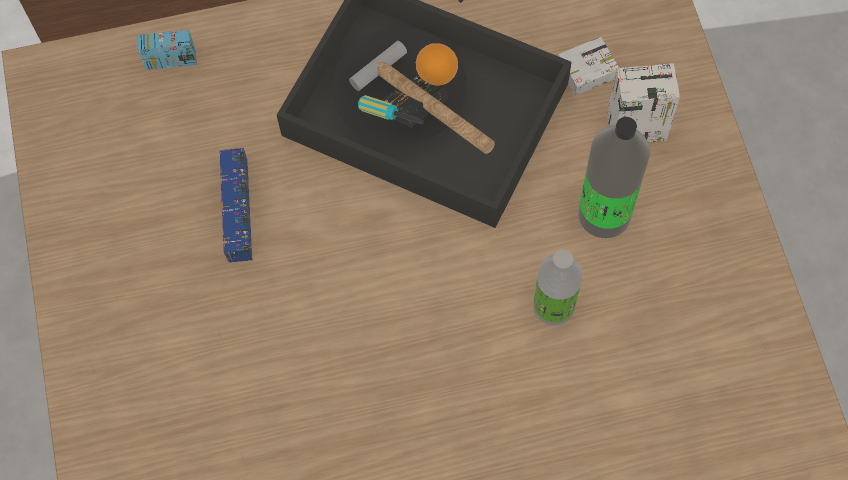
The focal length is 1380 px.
Input: What's the range from the camera to the hammer at (418, 94)? (in metres)
Output: 2.30
Input: distance from the box at (166, 49) to the bottle at (557, 288)? (in metres)
Output: 0.80
Input: Compute the depth of the box at (166, 49) in camera coordinates. (in metres)
Output: 2.36
Input: Could you estimate how far the bottle at (557, 288) is from the camera? (in metres)
Output: 2.08
Input: Is pixel (593, 68) more distant from the camera than 1 m?
Output: Yes
Input: What's the distance from my viewpoint to pixel (442, 50)? (in metres)
Output: 2.28
Input: Checking: how far is pixel (677, 316) from pixel (833, 172)? (in metres)
Output: 1.31
Input: Which of pixel (468, 38) or pixel (833, 172) is the shorter distance from the camera?
Output: pixel (468, 38)
